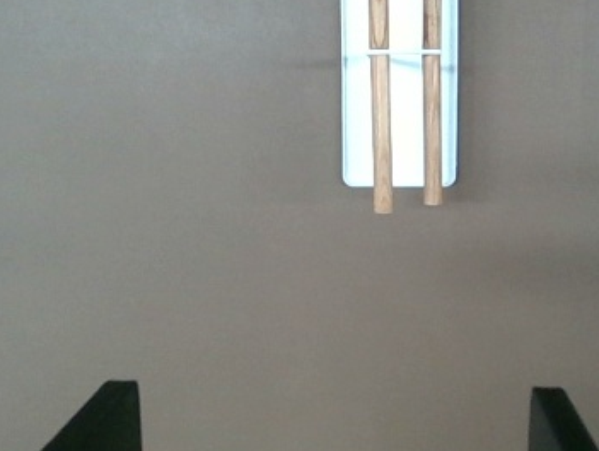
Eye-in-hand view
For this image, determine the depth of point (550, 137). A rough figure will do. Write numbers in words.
Fifty-nine centimetres
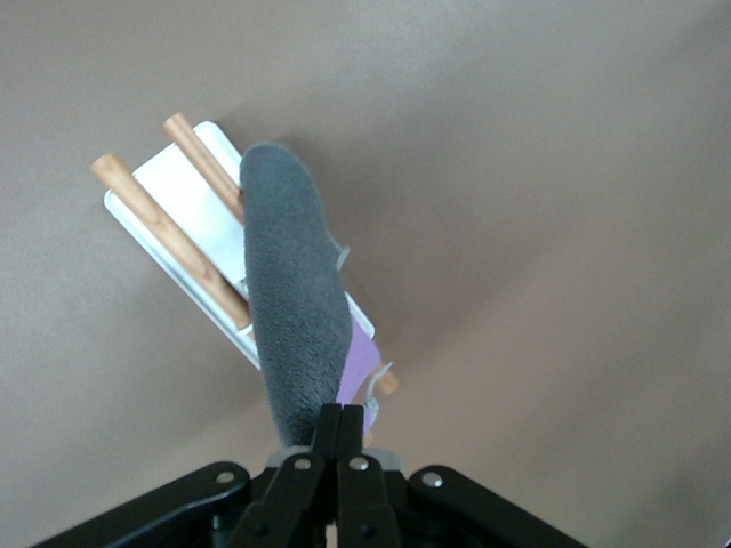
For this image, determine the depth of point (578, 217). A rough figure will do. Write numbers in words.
Forty-nine centimetres
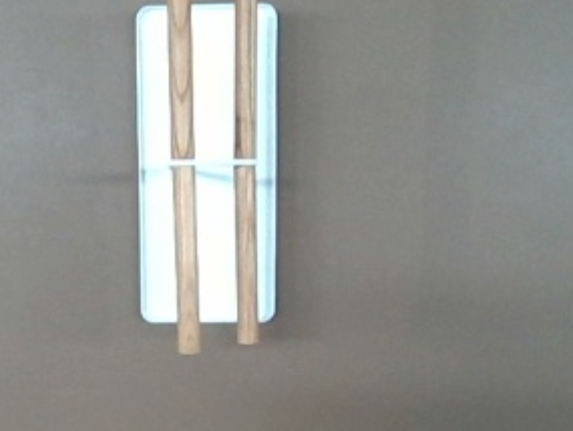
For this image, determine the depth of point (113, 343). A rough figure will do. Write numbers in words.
Sixty-one centimetres
